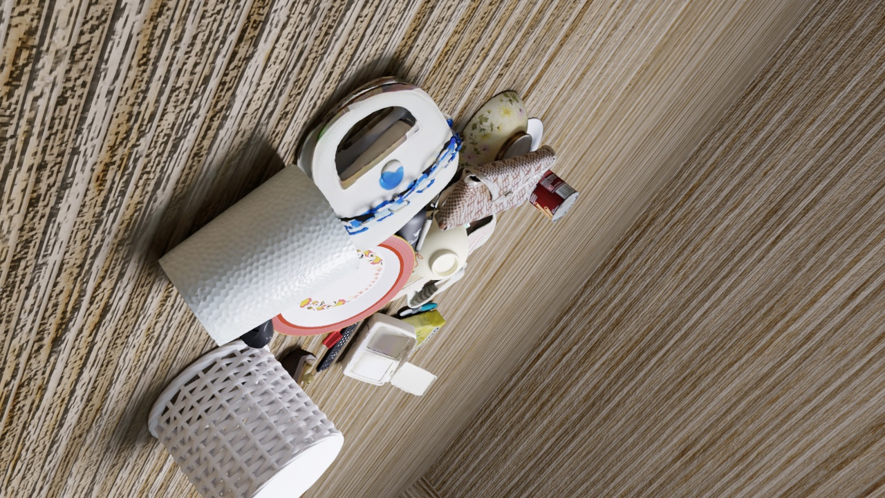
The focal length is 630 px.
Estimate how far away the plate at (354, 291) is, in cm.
90.2
